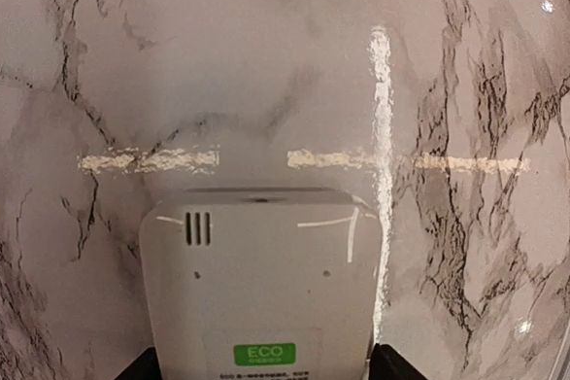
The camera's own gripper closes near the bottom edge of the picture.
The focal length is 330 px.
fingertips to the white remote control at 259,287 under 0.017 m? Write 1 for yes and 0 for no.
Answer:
0
